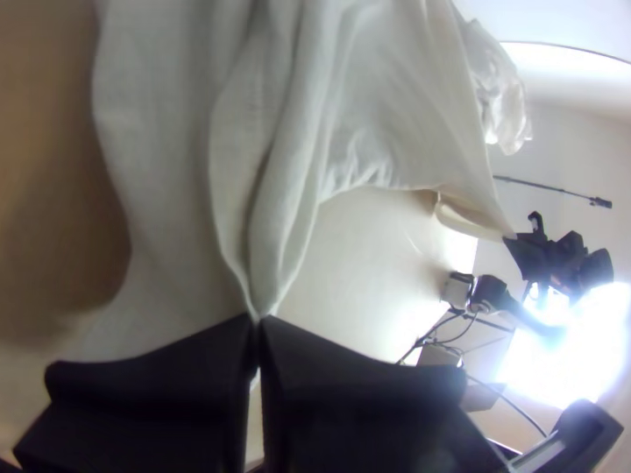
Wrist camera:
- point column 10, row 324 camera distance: 9.5 centimeters
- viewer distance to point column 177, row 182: 15.8 centimeters
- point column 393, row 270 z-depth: 40.2 centimeters
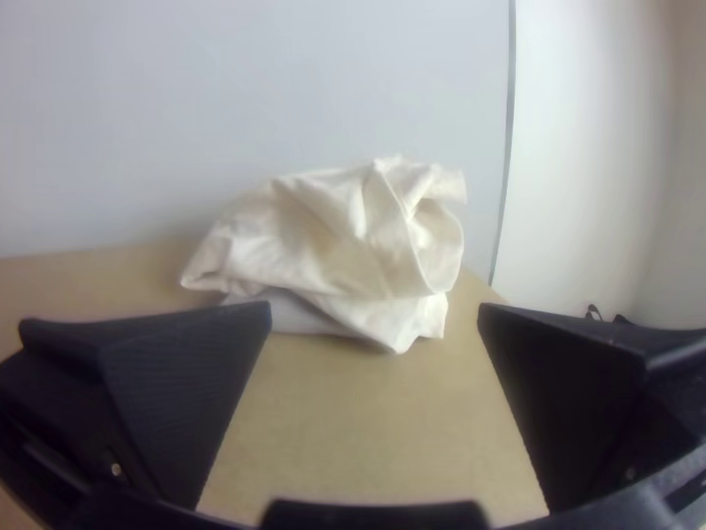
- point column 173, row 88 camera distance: 51.1 centimeters
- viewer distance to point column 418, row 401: 24.0 centimeters
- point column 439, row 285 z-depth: 24.5 centimeters
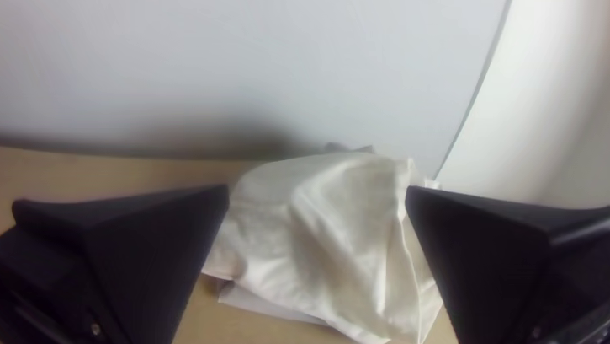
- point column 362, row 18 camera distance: 47.6 centimeters
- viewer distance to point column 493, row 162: 88.8 centimeters
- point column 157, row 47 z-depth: 44.6 centimeters
